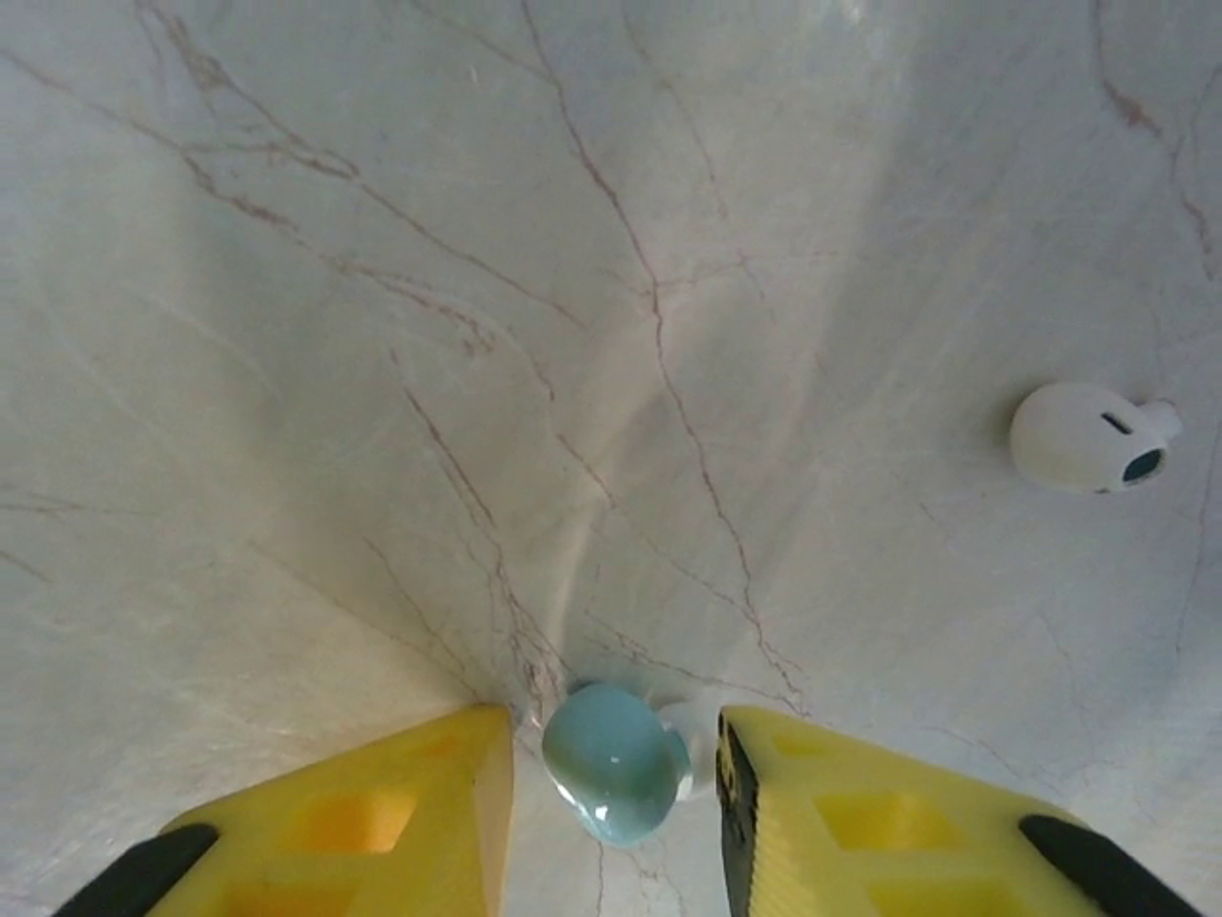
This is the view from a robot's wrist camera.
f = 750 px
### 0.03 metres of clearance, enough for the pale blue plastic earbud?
yes

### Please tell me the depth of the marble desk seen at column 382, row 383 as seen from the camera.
around 0.064 metres

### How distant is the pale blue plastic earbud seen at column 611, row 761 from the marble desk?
around 0.050 metres

